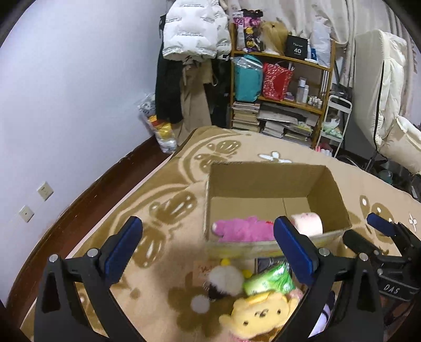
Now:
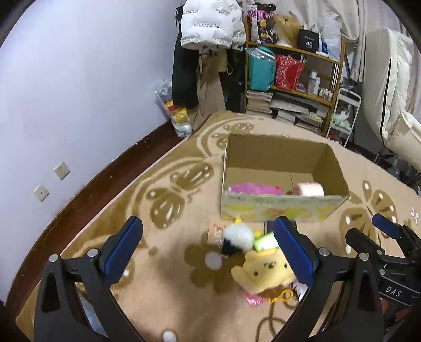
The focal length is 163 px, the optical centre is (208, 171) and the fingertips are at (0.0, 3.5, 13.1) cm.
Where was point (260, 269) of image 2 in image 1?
[251, 318]
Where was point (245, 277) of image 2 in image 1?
[234, 326]
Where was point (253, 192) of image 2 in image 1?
[241, 235]
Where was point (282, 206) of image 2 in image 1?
[274, 248]
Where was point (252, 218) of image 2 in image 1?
[241, 257]
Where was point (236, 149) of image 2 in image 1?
[221, 178]
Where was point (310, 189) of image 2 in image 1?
[307, 222]
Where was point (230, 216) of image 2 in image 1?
[216, 256]
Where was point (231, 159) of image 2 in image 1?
[214, 190]
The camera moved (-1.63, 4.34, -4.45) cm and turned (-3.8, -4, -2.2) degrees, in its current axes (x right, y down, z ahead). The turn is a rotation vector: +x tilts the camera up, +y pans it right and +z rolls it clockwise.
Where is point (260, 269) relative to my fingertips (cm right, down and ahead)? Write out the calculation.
Match in image 1: (251, 318)
Lens distortion: too large to triangulate
Depth ~ 19.1 cm
Right of the camera ~ 7.4 cm
Down from the camera ~ 13.8 cm
Offset = (right, down, depth) - fingertips = (7.4, 13.8, 19.1) - (0.0, 3.5, 13.1) = (7.4, 10.3, 6.0) cm
Would closing now pinch that exact spot? no
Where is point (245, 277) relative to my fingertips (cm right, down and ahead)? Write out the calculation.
Match in image 1: (234, 326)
Lens distortion: too large to triangulate
Depth ~ 19.1 cm
Right of the camera ~ 5.2 cm
Down from the camera ~ 15.0 cm
Offset = (right, down, depth) - fingertips = (5.2, 15.0, 19.1) - (0.0, 3.5, 13.1) = (5.2, 11.5, 6.0) cm
Would closing now pinch that exact spot? no
